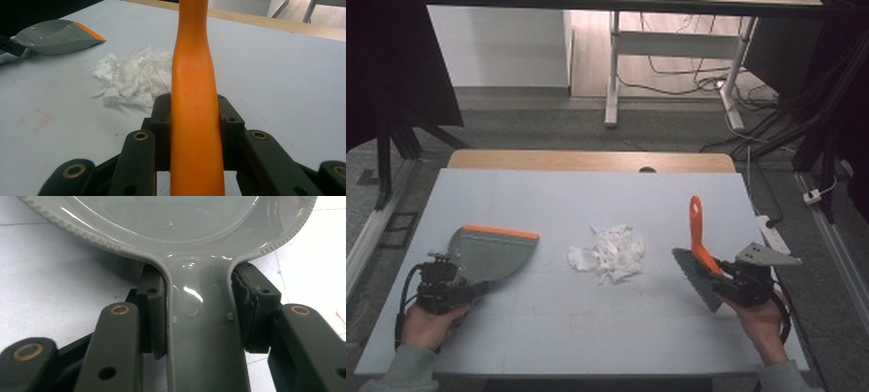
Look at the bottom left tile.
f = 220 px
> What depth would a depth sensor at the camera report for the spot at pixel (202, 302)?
3.6 inches
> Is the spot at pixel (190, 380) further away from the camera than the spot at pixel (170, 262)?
nope
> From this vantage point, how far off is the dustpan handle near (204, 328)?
3.4 inches
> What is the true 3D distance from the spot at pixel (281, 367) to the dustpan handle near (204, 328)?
1.2 inches
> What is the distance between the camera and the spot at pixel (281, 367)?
2.9 inches
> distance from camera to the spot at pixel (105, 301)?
4.2 inches
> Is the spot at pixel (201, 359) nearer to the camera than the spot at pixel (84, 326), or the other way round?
the spot at pixel (201, 359)
